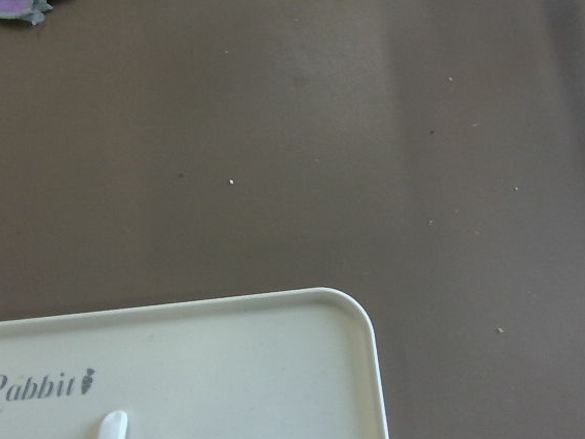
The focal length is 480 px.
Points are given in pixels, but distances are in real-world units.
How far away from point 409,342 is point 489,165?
0.14m

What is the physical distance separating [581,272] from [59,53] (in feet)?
1.36

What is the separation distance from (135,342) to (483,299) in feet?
0.78

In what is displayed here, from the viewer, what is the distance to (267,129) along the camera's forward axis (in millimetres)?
353

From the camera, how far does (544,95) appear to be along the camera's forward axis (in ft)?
1.13

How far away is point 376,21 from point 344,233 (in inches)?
6.51

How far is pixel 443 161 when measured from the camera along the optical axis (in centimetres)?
34.0

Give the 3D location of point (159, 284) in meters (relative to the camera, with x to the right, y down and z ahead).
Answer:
(-0.093, 0.045, 0.337)

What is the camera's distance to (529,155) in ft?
1.10

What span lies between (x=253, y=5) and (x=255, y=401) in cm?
29.1

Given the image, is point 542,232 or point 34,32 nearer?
point 542,232

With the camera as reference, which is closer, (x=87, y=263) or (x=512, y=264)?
(x=512, y=264)

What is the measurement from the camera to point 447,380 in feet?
1.02

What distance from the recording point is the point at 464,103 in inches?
13.65

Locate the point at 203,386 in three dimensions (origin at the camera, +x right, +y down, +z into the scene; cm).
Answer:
(-5.9, 11.1, 31.9)

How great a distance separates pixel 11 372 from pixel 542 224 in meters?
0.38

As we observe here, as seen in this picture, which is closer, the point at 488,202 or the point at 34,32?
the point at 488,202

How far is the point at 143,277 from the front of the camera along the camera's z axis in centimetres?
33.8

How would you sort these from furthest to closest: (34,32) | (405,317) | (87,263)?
(34,32) → (87,263) → (405,317)

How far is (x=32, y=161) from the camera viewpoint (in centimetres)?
36.1

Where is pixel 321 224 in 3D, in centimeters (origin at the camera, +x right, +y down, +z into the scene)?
(2.0, 0.3, 33.7)

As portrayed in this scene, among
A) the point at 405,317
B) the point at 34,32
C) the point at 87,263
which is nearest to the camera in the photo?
the point at 405,317

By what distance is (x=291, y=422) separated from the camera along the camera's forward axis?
12.23 inches
